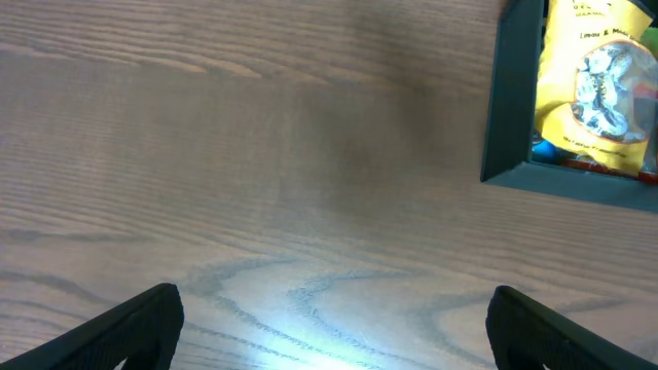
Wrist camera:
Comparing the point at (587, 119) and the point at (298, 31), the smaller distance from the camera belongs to the point at (587, 119).
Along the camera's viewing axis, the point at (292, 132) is 33.7 centimeters out.
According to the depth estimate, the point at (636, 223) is 30.8 centimeters from the camera.
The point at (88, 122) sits 34.7 centimeters from the camera.
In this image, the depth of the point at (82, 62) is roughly 36.0 centimeters.
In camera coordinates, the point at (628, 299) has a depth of 29.7 centimeters.
